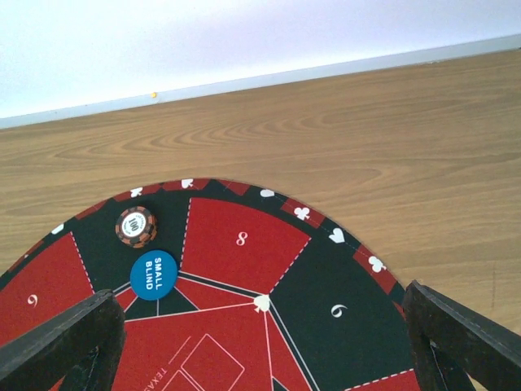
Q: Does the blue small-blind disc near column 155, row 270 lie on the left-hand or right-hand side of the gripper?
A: I'd say left.
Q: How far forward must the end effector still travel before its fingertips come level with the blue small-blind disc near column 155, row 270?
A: 0.18 m.
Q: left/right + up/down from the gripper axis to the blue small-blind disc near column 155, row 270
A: The gripper should go 0.11 m to the left and 0.13 m down.
